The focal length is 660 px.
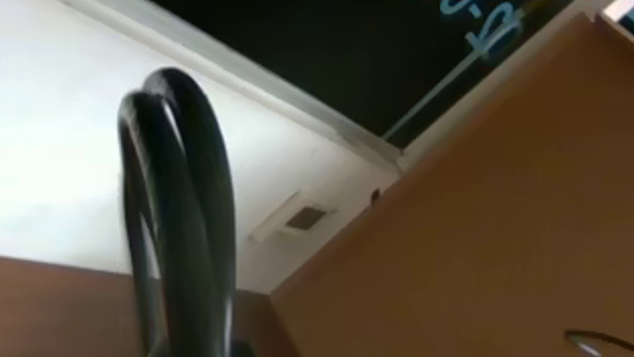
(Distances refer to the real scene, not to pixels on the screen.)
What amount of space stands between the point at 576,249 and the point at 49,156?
830 mm

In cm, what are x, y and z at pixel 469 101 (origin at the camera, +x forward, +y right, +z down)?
(127.3, 27.8, -14.5)

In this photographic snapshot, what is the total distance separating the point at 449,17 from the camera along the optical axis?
1.076m

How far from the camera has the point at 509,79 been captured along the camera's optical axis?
1.244 metres

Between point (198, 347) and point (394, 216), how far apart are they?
1230 mm

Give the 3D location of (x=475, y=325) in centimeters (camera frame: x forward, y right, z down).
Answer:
(117.7, 26.1, 24.7)

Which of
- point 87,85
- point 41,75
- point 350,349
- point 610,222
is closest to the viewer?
point 41,75

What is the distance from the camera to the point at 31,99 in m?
0.661

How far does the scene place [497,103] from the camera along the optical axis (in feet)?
4.087

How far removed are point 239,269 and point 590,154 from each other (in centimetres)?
62.5

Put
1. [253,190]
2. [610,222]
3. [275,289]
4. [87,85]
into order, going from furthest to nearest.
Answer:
[275,289]
[610,222]
[253,190]
[87,85]

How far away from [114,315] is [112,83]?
15.33 inches

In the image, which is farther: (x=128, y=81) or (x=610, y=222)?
(x=610, y=222)

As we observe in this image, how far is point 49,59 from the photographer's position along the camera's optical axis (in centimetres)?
63.7

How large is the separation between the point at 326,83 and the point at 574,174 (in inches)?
17.38

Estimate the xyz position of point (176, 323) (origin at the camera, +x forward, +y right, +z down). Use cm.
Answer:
(8.0, -1.7, 1.8)

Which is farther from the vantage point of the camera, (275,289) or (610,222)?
(275,289)

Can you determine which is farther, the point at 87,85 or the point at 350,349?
the point at 350,349

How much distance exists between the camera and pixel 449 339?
46.94 inches

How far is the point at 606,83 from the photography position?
1.156m

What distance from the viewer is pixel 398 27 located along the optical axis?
1031 mm

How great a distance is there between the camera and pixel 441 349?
1197 mm

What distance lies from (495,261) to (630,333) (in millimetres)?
220
